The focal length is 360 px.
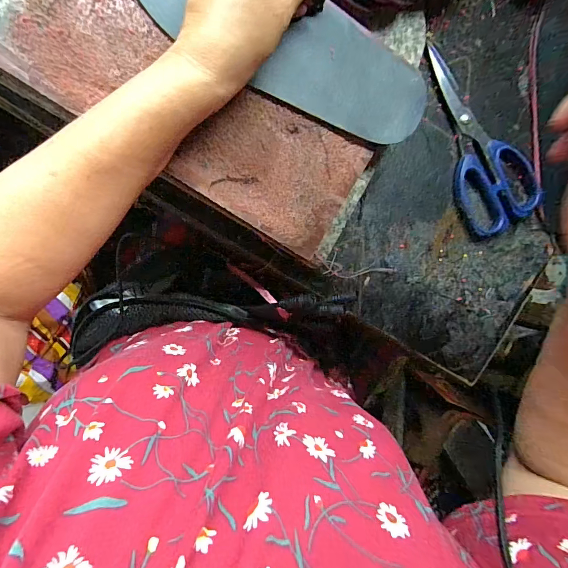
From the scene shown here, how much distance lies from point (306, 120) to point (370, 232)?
0.12 m

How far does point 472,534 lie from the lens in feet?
0.91

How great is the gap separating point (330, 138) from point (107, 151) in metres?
0.17

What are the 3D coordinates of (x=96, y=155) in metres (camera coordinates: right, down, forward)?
(-0.114, -0.078, 0.205)

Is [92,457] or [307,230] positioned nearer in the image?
[92,457]

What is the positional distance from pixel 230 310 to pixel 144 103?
19.7 centimetres

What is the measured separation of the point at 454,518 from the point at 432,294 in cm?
19.0

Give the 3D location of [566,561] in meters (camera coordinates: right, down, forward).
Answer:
(0.162, 0.162, 0.234)

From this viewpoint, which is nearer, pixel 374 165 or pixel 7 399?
pixel 7 399

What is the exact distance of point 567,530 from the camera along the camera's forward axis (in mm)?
256

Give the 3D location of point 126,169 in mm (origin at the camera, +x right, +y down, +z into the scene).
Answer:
(-102, -73, 221)

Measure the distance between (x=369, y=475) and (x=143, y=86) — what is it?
27.9 cm

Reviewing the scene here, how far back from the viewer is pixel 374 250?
1.180ft

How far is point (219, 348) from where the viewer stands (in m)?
0.30

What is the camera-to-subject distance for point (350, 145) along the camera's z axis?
304 mm

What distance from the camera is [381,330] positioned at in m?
0.37

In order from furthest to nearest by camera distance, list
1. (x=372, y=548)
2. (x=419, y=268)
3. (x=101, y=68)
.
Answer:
(x=419, y=268)
(x=101, y=68)
(x=372, y=548)

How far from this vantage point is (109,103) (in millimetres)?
212

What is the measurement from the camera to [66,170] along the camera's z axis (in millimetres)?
200

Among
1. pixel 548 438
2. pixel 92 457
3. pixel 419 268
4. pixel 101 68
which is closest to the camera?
pixel 92 457

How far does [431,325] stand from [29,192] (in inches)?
14.08

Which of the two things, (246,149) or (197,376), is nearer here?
(197,376)

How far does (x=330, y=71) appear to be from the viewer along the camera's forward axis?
0.30 metres
